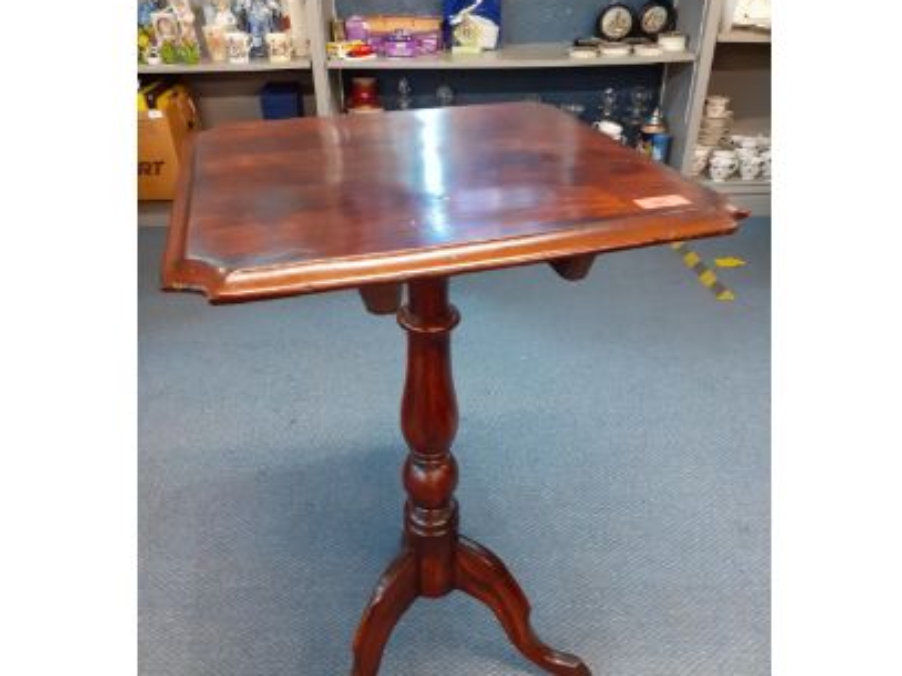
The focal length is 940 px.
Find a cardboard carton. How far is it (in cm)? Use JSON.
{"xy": [162, 142], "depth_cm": 224.2}
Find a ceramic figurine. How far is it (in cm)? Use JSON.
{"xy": [255, 7], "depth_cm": 217.0}
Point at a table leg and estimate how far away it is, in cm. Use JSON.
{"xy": [433, 526], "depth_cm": 121.8}
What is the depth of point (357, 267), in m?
0.943
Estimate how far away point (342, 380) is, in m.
1.801
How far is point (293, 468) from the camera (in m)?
1.603
